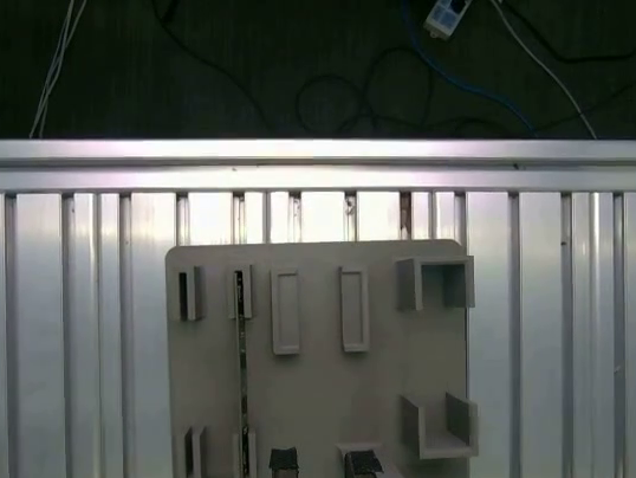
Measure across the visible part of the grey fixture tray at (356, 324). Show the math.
True span ≈ 19.8 cm
Edges: (171, 408), (467, 400)
Apparent span = √((467 - 171)² + (408 - 400)²) = 296 px
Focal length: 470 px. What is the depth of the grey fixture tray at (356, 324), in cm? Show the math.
Depth = focal length × true span / apparent span = 470 × 19.8 / 296 = 31.4 cm
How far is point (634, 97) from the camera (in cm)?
121.1
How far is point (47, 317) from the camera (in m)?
0.325
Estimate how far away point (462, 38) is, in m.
1.179
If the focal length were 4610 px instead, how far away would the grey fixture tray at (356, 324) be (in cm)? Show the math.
Depth = focal length × true span / apparent span = 4610 × 19.8 / 296 = 308.4 cm
